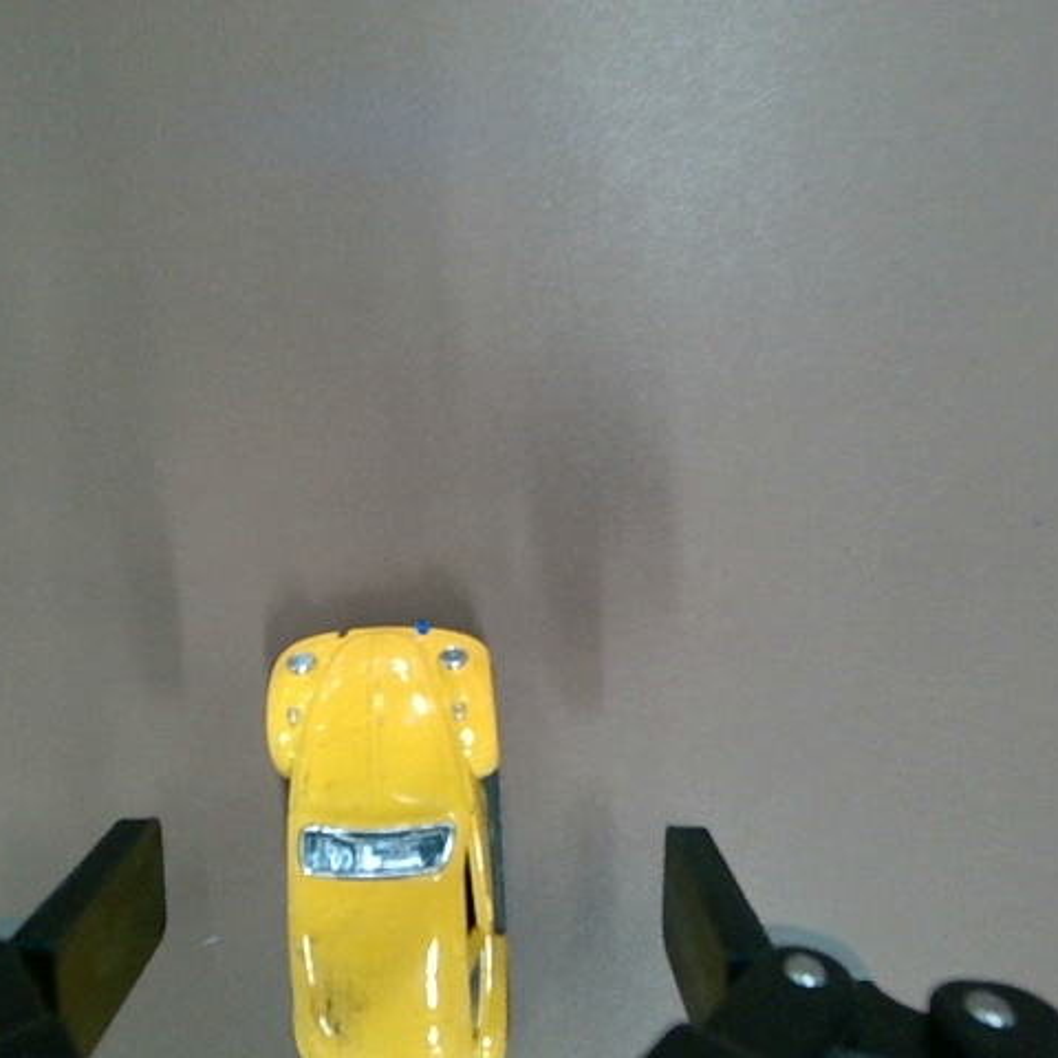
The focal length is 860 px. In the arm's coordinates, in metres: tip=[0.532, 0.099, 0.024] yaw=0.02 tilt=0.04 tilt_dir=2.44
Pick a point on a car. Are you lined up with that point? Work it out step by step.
Car: at (391, 849)
Spot straight below the gripper: (421, 841)
Offset right in the picture ≈ -0.005 m
Offset up in the picture ≈ -0.001 m
Picture right, in the arm's axes = (cos(yaw), sin(yaw)) = (cos(0.02), sin(0.02)) = (1.000, 0.020)
Picture up, in the arm's axes = (-sin(yaw), cos(yaw)) = (-0.020, 1.000)
Move = offset right × picture right + offset up × picture up = -0.005 × (1.000, 0.020) + (-0.001) × (-0.020, 1.000) = (-0.005, -0.001) m
New position = tip + move = (0.532, 0.099) + (-0.005, -0.001) = (0.527, 0.098) m
Length of the move = √((-0.005)² + (-0.001)²) = 0.005 m
Lined up (within 0.02 m)? 0.005 < 0.02, so yes
